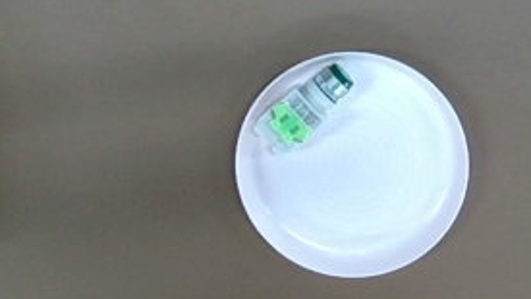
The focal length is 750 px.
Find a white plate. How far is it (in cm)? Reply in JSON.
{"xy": [354, 205], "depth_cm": 61.1}
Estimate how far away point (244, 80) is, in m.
0.603
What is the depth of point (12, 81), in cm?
61.1
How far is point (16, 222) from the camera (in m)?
0.629
